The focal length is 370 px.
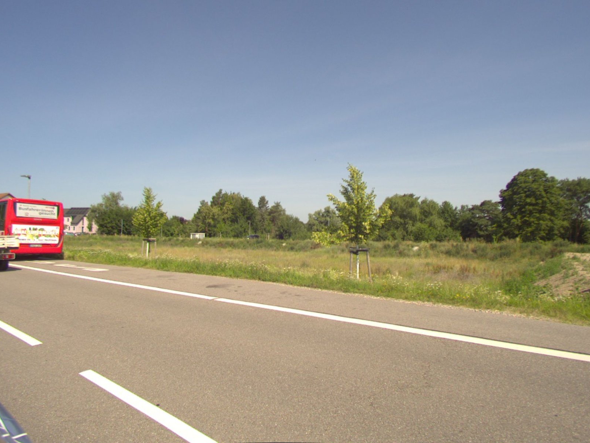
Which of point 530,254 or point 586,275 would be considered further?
point 530,254

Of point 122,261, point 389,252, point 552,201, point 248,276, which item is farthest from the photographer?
point 552,201

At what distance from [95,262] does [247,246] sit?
2079 inches

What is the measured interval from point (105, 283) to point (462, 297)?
746 inches

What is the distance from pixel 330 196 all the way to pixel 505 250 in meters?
41.3

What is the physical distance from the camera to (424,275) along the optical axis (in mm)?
31821

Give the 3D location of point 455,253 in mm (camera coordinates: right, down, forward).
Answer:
(20667, 3941, 48131)

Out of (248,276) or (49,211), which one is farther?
(49,211)

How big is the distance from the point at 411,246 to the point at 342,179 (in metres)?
43.8

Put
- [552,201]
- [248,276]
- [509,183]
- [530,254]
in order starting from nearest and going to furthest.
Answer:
[248,276] → [530,254] → [552,201] → [509,183]

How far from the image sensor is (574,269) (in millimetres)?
23412

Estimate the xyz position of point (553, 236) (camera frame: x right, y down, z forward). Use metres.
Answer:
(42.07, 2.32, 61.67)

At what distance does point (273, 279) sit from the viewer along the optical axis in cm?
1130

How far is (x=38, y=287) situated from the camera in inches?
376

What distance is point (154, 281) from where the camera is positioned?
10.5m

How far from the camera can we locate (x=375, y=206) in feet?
38.3

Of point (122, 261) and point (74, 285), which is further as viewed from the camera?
point (122, 261)

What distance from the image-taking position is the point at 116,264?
16.8 m

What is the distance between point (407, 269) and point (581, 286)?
16.5 m

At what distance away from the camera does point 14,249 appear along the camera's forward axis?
39.5 ft

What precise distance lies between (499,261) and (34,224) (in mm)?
45575

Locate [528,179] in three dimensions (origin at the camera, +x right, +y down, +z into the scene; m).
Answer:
(38.27, -6.61, 61.75)

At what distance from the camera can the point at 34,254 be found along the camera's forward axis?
17551 millimetres
